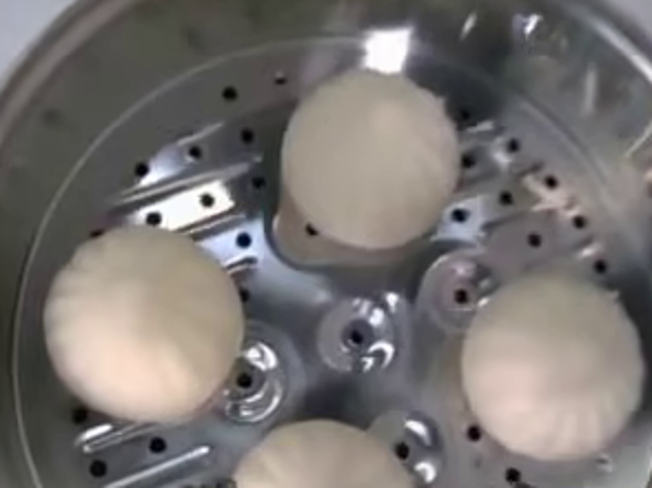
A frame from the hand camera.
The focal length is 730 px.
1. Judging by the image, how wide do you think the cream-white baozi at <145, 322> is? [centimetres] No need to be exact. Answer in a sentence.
Width-wise, the cream-white baozi at <145, 322> comes in at 7 cm.
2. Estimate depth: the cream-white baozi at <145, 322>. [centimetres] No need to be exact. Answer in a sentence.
Measured from the camera, the cream-white baozi at <145, 322> is 26 cm away.
